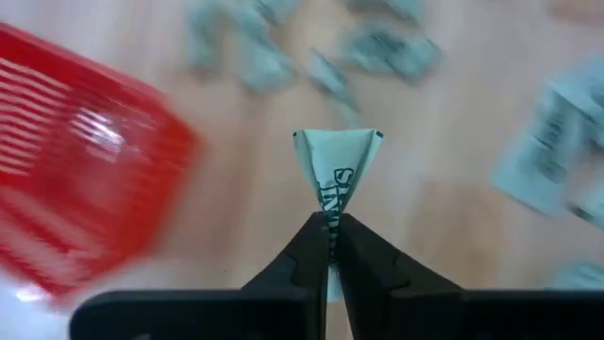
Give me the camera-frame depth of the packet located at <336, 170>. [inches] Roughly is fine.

~4 in

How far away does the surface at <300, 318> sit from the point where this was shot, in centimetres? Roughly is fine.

~4 cm

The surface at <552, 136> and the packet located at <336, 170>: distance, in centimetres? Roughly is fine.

~12 cm

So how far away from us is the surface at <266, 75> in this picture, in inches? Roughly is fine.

~7 in

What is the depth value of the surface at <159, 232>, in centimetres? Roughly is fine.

~19 cm

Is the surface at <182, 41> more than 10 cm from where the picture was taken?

yes

